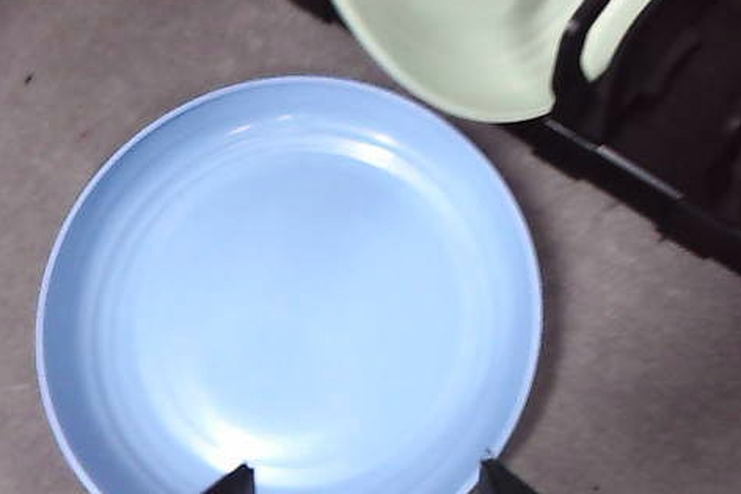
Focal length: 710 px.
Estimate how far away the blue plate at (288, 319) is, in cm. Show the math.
Physical span: about 19.6 cm
Edges: (56, 241), (525, 404)
Apparent span = sqrt((525 - 56)^2 + (404 - 241)^2) = 497 px
Depth = focal length * physical span / apparent span = 710 * 19.6 / 497 = 28.0 cm
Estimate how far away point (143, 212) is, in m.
0.311
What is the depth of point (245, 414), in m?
0.294
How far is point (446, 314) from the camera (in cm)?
29.8
